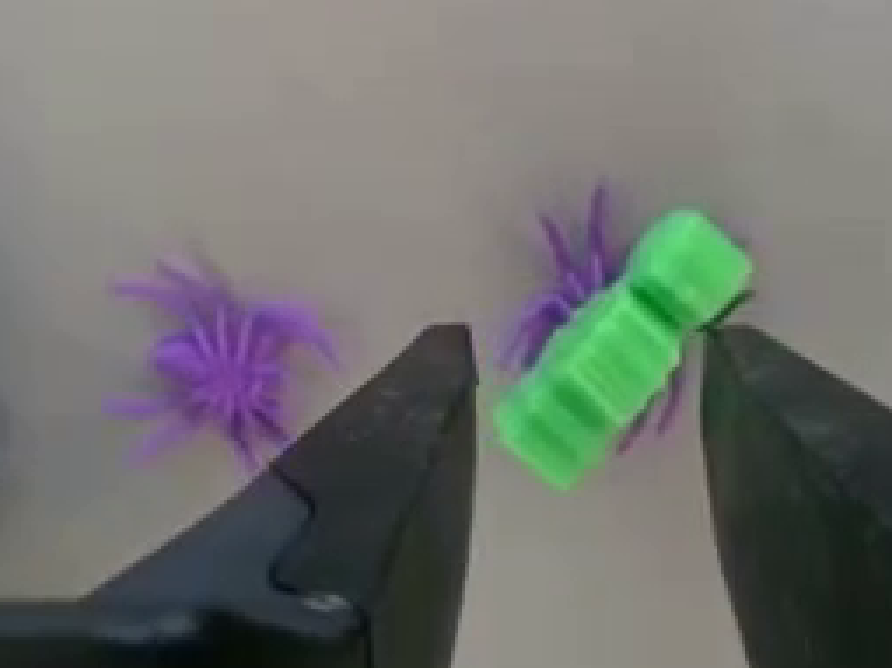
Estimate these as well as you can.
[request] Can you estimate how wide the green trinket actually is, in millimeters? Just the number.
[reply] 14
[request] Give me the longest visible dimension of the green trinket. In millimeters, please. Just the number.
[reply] 36
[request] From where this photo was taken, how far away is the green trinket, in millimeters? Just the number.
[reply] 129
